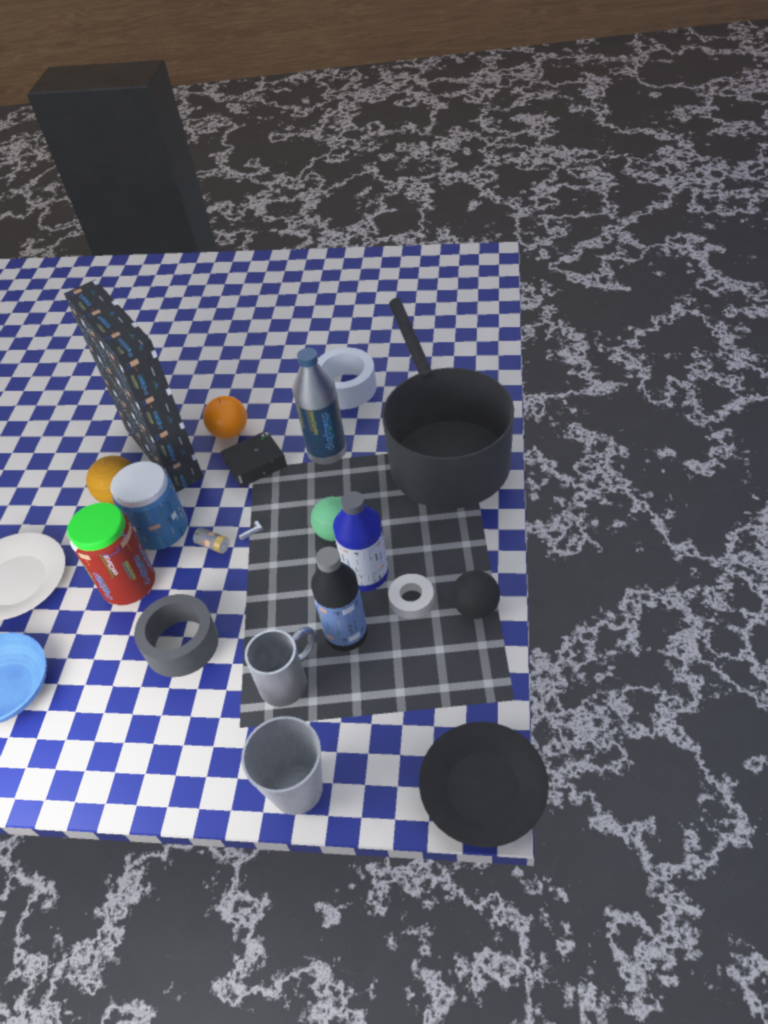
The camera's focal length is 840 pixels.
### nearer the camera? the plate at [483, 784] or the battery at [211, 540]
The plate

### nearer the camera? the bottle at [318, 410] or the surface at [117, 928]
The bottle at [318, 410]

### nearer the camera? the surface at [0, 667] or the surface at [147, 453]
The surface at [0, 667]

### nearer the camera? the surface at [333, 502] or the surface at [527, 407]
The surface at [333, 502]

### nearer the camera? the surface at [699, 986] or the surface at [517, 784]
The surface at [517, 784]

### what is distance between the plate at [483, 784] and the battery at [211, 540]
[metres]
0.54m

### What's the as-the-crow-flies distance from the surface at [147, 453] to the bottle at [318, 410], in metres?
0.33m

